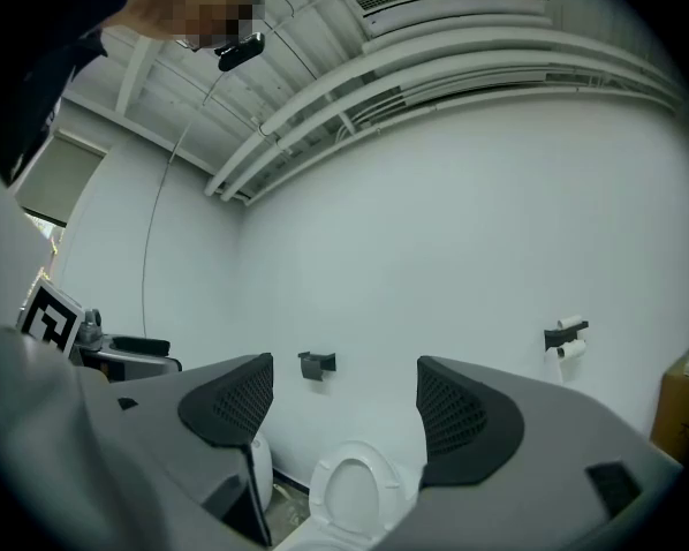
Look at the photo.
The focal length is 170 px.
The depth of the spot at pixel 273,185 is 56.0 in.
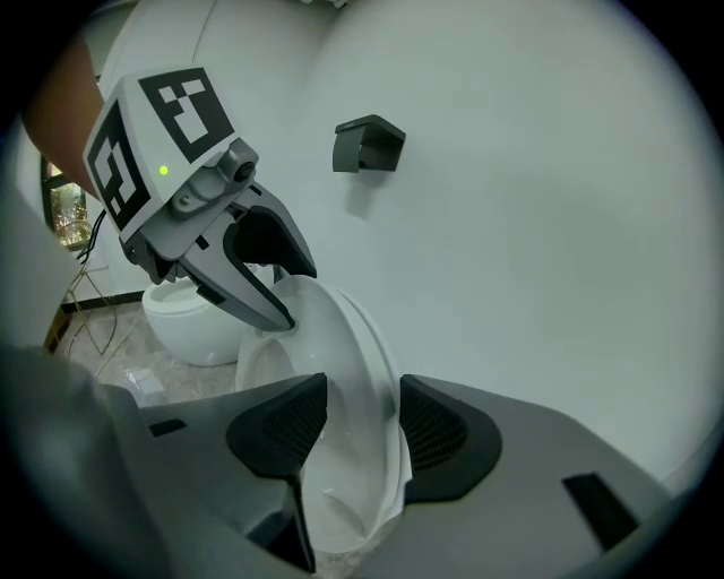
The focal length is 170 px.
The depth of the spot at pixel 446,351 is 12.6 in.
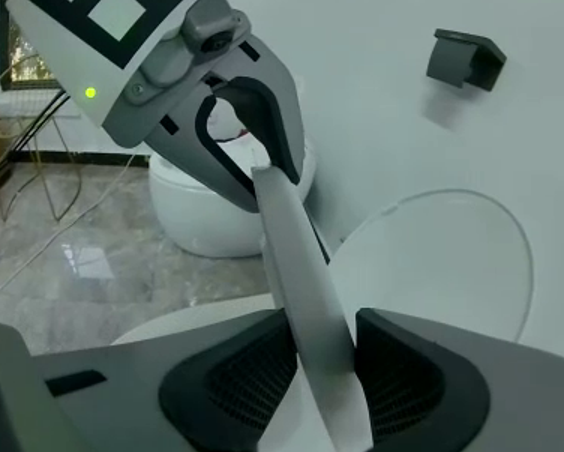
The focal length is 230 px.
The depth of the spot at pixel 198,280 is 38.9 in.
